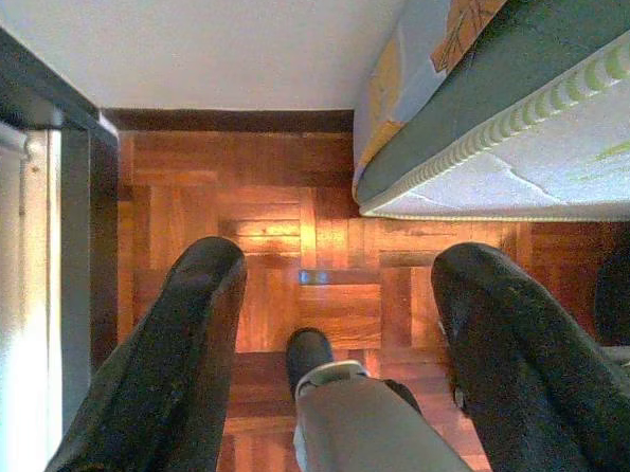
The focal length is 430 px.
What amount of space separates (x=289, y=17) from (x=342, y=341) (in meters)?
0.46

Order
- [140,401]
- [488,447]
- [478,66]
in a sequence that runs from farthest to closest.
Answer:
[478,66] > [488,447] > [140,401]

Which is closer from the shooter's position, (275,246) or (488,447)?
(488,447)

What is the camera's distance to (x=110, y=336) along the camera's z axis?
58.1cm

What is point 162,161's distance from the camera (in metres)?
0.63

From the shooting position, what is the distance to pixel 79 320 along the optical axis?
0.53 m

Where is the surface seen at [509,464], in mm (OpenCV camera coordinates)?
(33, 39, 72)

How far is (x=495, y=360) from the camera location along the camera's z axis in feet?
0.25

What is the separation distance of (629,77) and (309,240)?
0.52 meters

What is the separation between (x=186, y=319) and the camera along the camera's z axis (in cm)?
6.8

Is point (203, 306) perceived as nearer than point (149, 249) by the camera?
Yes

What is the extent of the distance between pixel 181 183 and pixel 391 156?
346mm

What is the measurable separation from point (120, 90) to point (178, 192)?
0.17 m

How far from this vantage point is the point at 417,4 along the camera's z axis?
0.31 meters

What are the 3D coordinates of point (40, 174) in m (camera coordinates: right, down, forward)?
(-0.339, -0.077, 0.518)

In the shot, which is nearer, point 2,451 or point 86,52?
point 86,52

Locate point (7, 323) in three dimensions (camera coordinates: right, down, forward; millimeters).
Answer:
(-360, 102, 490)

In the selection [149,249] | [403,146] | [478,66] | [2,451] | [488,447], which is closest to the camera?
[488,447]

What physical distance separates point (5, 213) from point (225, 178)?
27.9 centimetres

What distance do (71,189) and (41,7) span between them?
9.72 inches

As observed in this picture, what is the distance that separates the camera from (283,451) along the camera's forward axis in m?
0.64

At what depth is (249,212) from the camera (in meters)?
0.65

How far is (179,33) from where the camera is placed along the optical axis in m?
0.38
